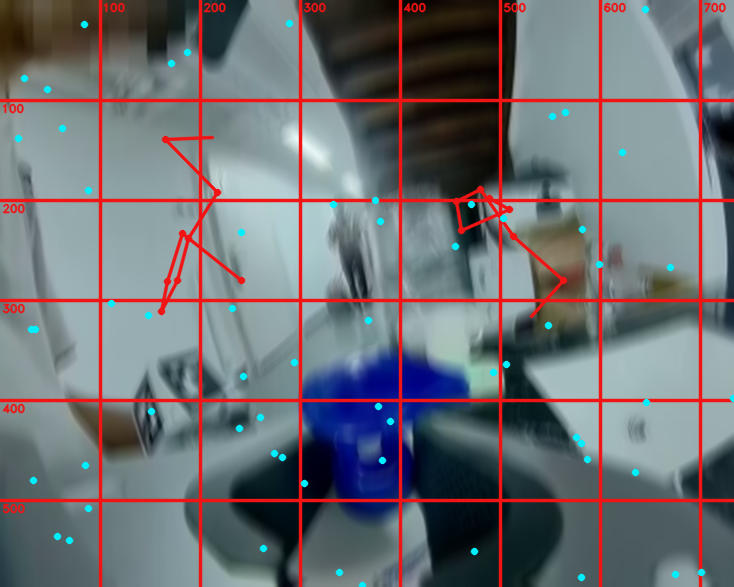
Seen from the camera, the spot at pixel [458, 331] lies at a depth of 45.0 cm.
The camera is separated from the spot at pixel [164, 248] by 150.4 cm.
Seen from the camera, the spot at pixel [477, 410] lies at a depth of 31.4 cm.
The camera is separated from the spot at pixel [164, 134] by 149.9 cm.
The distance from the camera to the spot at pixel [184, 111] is 166.1 cm.
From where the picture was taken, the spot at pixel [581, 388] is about 28.3 cm away.
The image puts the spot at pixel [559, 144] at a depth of 119.0 cm.
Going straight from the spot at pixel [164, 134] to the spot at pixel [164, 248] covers 94.2 cm.
